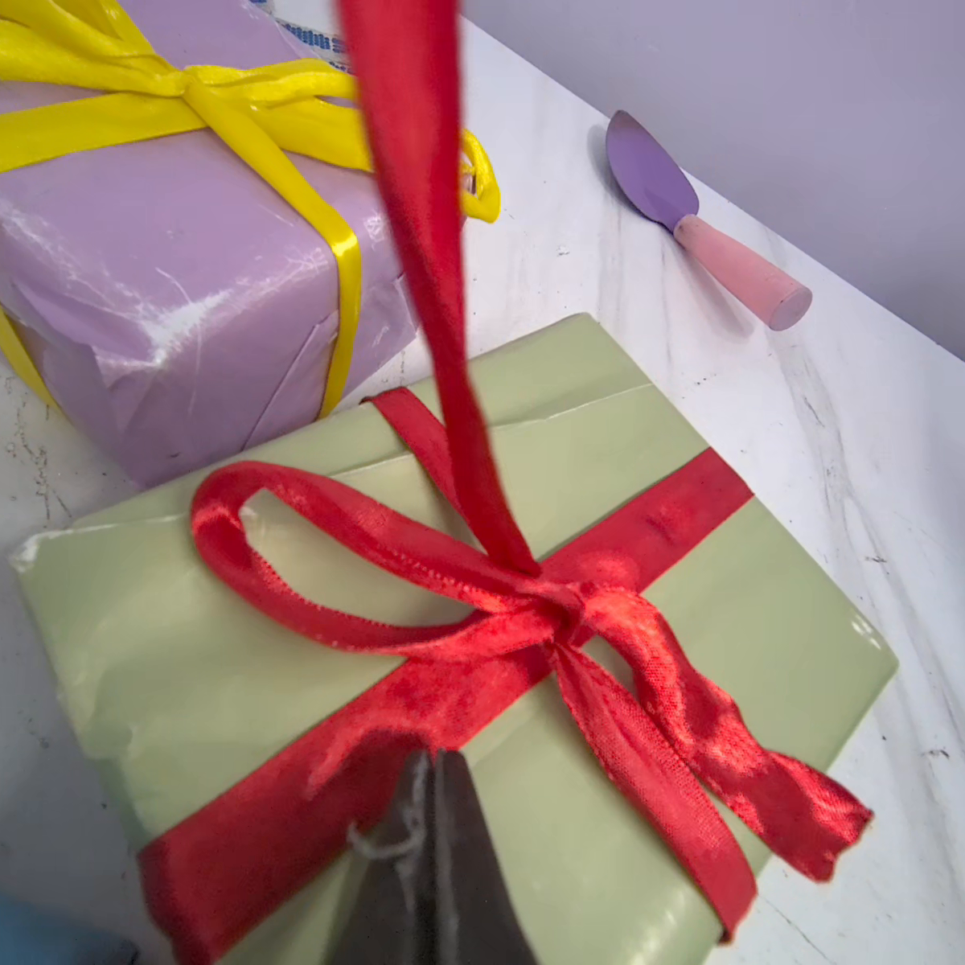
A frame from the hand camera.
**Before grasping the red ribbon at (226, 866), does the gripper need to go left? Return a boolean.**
true

